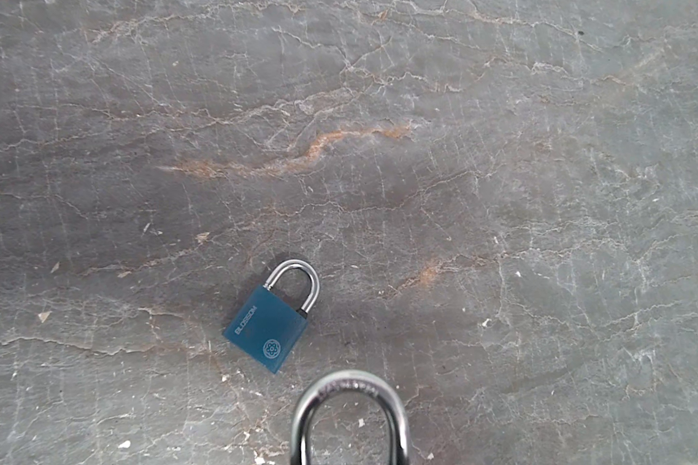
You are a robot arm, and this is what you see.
1. In the camera image, which way should you move to go from the blue padlock toward the silver shackle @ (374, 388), left or right?
right
2. Counting items across the picture from one side, which side, right or left, should you count from for the blue padlock to be counted before the silver shackle?
left
3. Compared with the silver shackle, does the blue padlock need the focus ring turned more toward minimum focus?
no
4. Using a depth slice that isolates whichever of the silver shackle and the blue padlock is nearer, would the slice exclude the blue padlock?
yes
